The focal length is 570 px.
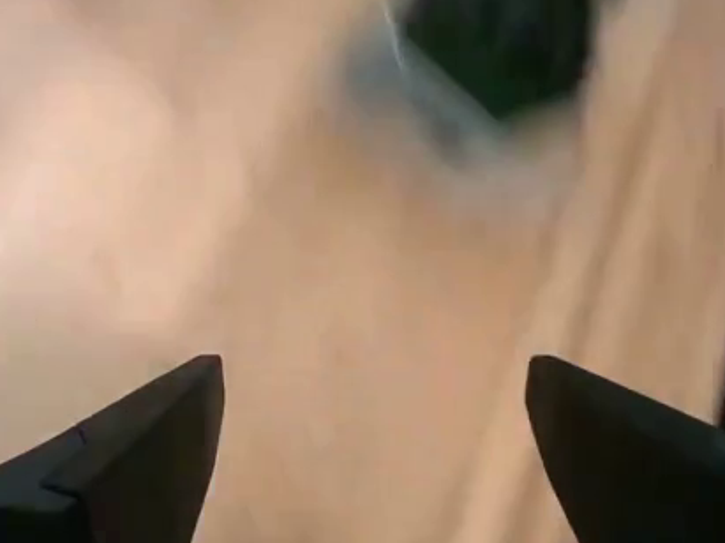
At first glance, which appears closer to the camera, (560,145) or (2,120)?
(2,120)

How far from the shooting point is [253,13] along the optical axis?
29.5cm

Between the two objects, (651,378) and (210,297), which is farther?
(651,378)

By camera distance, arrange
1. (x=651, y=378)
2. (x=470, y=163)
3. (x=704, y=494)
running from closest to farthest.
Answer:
(x=704, y=494), (x=470, y=163), (x=651, y=378)

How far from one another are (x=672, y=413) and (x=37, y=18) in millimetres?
273

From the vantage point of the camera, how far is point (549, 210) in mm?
401

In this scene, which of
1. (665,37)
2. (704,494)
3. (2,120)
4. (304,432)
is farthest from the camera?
(665,37)

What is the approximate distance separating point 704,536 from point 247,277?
233mm

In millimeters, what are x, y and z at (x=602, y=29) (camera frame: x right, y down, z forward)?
(183, -186, 456)

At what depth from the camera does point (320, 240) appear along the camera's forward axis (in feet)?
0.989

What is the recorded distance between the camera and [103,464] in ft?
0.201

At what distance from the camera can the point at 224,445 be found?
261mm

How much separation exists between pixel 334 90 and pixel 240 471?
205 mm

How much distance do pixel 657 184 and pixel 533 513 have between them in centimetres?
27.9

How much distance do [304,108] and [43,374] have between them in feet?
0.598

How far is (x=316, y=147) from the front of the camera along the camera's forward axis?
30.7 cm

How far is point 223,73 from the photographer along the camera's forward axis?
282mm

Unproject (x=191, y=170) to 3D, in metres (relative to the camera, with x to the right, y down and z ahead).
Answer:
(-0.082, -0.048, 0.268)

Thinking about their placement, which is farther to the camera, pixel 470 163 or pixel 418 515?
pixel 470 163

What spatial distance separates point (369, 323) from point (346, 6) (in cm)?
18.0

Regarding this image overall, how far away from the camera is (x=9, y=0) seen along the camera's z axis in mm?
233

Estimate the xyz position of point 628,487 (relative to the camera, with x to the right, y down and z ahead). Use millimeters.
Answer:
(36, 29, 79)

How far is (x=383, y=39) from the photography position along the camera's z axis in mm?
340
